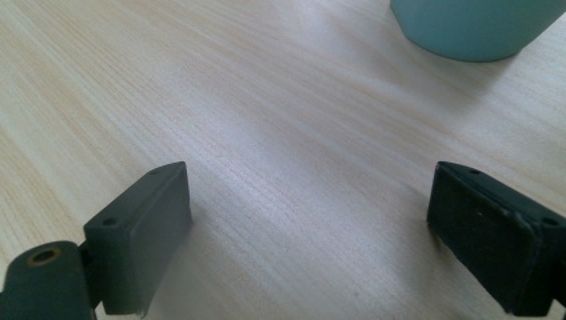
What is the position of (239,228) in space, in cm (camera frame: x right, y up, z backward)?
(-1.5, -2.4, -10.0)

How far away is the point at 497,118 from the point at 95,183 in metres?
0.164

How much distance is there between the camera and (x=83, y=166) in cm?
11.2

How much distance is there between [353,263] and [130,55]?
5.42 inches

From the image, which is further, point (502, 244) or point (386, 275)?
point (386, 275)

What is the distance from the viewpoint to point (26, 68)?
0.449 ft

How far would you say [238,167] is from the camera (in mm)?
111

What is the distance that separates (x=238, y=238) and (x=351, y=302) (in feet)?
0.136

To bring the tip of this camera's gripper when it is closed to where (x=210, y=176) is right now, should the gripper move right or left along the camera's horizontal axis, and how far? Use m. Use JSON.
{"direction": "left", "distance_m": 0.036}

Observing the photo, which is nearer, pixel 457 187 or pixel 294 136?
pixel 457 187

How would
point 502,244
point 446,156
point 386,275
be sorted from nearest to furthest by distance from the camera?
point 502,244 → point 386,275 → point 446,156

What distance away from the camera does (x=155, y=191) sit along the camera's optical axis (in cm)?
7.0

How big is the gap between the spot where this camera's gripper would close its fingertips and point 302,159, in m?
0.007

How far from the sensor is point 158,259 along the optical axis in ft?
0.227

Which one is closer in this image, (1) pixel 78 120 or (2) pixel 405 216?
(2) pixel 405 216

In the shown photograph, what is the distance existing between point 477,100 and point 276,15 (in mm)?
106

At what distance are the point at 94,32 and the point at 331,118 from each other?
13.1 centimetres

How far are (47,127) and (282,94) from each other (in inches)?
3.94

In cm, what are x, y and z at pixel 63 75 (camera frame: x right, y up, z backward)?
(-10.3, 4.0, -13.5)

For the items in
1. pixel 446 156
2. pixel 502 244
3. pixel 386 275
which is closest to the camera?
pixel 502 244

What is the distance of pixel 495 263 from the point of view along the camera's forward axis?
0.065 metres

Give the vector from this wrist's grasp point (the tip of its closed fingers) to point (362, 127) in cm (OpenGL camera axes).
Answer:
(2.4, 2.0, -0.7)

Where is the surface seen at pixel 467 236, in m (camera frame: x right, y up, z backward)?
(0.047, -0.020, -0.073)

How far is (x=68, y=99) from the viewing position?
128 millimetres

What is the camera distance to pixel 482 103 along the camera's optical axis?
12.5 cm

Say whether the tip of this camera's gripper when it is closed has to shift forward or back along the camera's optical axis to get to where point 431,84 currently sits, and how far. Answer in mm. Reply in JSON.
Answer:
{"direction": "forward", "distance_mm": 18}

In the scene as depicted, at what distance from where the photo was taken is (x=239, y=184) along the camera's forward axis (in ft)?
0.354
